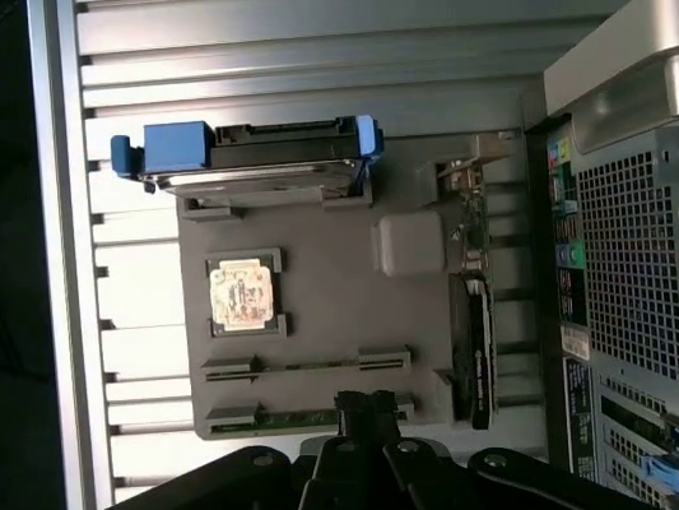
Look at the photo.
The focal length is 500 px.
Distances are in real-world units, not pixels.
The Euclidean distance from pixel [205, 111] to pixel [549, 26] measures 26.4 centimeters.
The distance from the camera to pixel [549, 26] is 37.1 centimeters.
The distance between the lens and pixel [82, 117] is 37.0 centimeters.
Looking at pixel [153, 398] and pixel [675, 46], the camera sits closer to pixel [675, 46].
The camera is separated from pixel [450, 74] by 37.2 centimeters.
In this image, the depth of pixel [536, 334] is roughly 37.0 centimeters.
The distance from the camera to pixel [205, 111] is 37.0 centimeters.
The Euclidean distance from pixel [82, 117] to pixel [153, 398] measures 21.7 centimeters.
